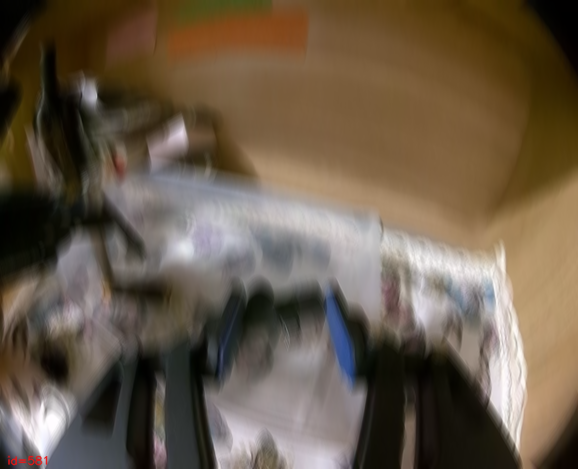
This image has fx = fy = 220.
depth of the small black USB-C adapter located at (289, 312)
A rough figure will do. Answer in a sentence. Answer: From the viewpoint of this photo, the small black USB-C adapter located at (289, 312) is 111 millimeters away.
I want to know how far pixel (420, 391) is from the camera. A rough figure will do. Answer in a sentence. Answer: Pixel (420, 391) has a depth from the camera of 51 millimeters.
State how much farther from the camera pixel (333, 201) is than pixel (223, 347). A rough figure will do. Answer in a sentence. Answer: With pixel (223, 347) set to zero depth, pixel (333, 201) sits at 242 millimeters.
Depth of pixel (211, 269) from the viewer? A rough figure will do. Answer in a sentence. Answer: As far as I can tell, pixel (211, 269) is 208 millimeters from the camera.
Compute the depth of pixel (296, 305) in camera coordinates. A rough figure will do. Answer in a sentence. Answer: Pixel (296, 305) is at a depth of 115 millimeters.
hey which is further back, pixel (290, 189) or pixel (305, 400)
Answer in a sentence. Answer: Looking at pixel (290, 189) and pixel (305, 400), the one further back is pixel (290, 189).
